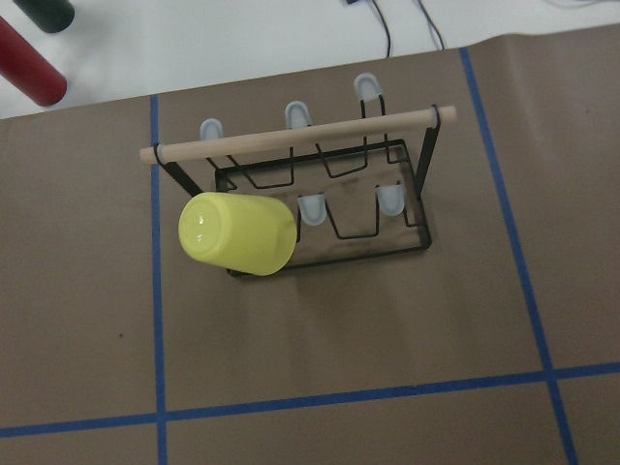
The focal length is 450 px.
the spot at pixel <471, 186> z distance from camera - 51.0 centimeters
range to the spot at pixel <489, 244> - 48.9 centimeters
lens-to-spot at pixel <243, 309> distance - 49.9 centimeters
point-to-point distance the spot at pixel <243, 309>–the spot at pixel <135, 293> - 13.0 centimeters
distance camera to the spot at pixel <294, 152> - 54.7 centimeters
